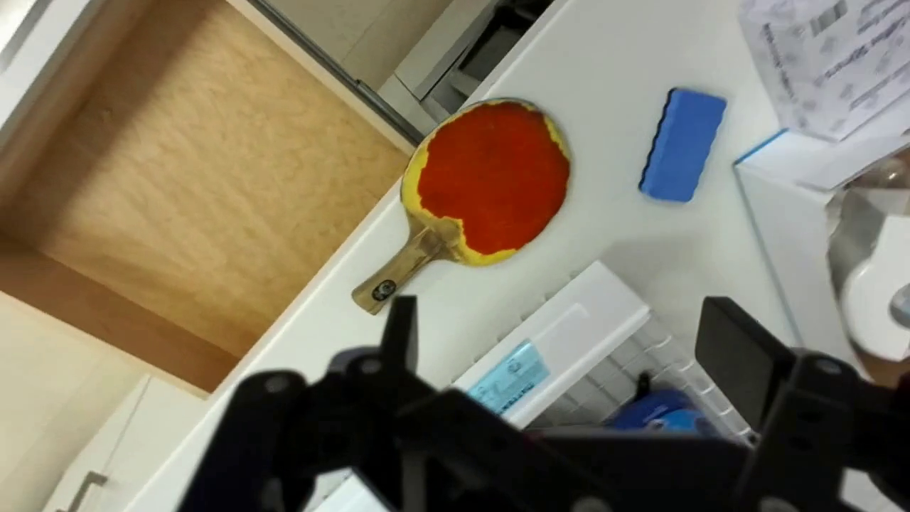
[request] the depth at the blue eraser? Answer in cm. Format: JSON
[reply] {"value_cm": 51.7}
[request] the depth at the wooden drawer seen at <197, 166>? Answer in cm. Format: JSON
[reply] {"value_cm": 59.7}
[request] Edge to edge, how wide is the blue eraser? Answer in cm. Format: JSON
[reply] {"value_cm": 5.9}
